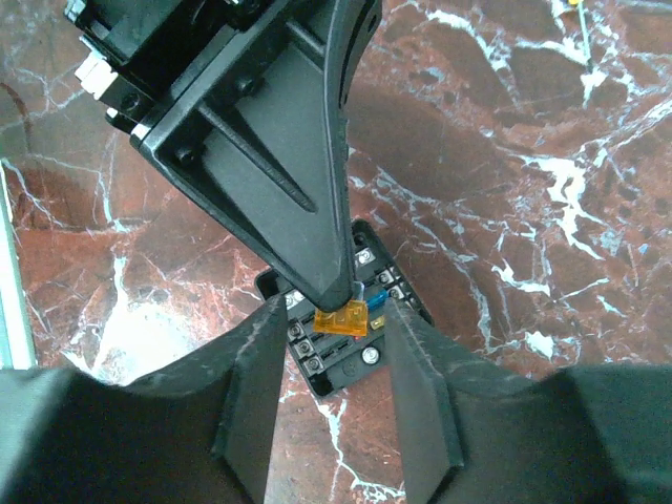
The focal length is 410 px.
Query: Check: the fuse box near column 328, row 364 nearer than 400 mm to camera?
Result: yes
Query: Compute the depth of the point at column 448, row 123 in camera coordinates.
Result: 332 mm
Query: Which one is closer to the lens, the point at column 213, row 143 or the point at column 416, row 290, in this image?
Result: the point at column 213, row 143
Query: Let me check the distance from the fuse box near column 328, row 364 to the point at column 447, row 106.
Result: 228 mm
